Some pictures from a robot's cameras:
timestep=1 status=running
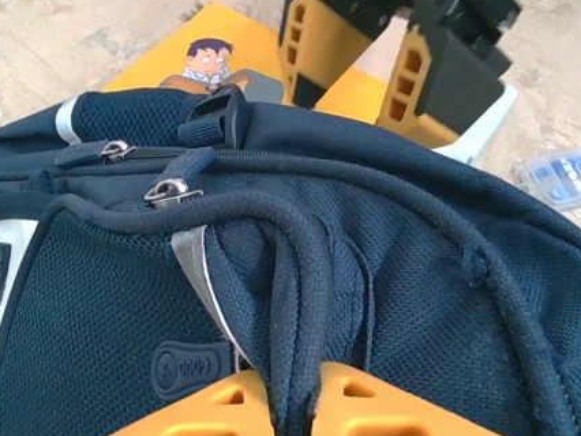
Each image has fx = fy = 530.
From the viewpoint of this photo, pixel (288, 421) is 7.6 centimeters away.
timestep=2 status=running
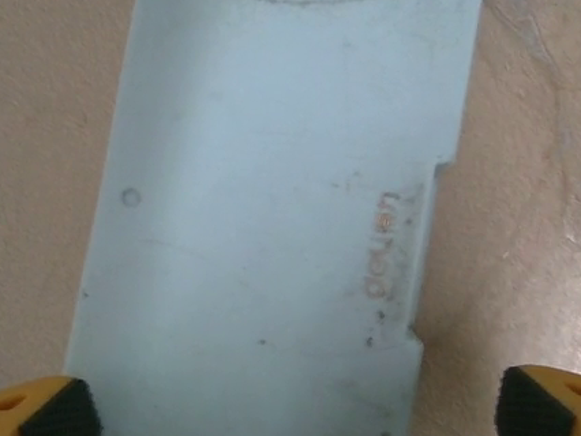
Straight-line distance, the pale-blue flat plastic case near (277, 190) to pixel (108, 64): 5.8 centimeters.
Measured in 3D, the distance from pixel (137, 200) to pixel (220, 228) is 1.6 centimeters.
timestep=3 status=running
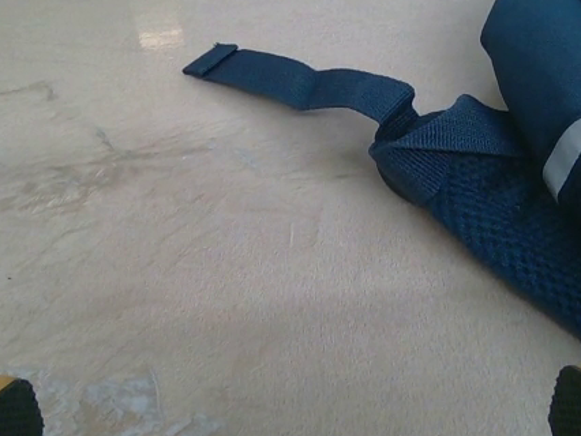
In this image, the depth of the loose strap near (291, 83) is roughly 23.2 centimeters.
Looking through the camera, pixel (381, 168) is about 19.4 centimeters away.
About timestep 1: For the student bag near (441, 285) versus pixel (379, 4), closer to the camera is the student bag near (441, 285).
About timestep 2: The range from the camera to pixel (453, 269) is 11.7 centimeters.
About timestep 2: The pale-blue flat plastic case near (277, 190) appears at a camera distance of 9.5 centimeters.
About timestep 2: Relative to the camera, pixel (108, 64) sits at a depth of 12.2 centimeters.
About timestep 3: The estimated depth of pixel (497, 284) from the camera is 18.0 centimeters.
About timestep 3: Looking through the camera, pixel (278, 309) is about 17.7 centimeters away.
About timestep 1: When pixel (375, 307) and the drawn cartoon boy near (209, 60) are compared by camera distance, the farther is the drawn cartoon boy near (209, 60).
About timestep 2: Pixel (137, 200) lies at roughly 9.7 centimeters from the camera.
